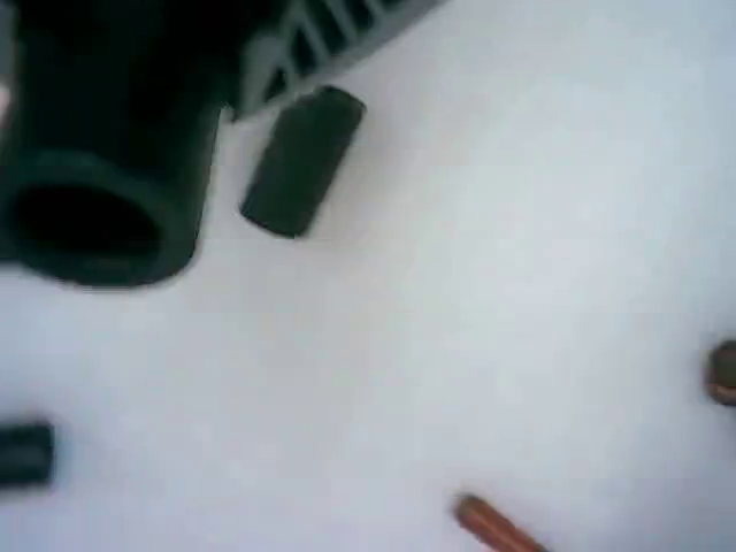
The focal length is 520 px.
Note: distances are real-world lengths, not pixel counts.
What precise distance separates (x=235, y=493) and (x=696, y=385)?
0.233 metres

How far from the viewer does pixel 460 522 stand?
23.5 centimetres

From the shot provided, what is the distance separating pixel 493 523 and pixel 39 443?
8.63 inches

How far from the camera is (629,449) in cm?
24.9

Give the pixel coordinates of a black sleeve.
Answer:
(104, 173)

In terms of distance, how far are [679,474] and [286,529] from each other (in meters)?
0.184

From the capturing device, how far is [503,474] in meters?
0.247

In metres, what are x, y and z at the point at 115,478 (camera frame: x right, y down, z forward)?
(-0.132, 0.101, 0.259)

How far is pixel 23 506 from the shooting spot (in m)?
0.254

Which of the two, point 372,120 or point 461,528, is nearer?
point 461,528

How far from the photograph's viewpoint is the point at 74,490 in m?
0.257

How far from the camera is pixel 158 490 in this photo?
0.255m

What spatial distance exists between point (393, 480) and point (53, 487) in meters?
0.169

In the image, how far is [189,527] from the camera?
0.805 feet

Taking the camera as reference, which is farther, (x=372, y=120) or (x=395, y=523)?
(x=372, y=120)

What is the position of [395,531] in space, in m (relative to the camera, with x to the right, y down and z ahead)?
(0.007, 0.117, 0.239)

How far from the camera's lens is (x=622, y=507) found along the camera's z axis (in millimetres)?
238
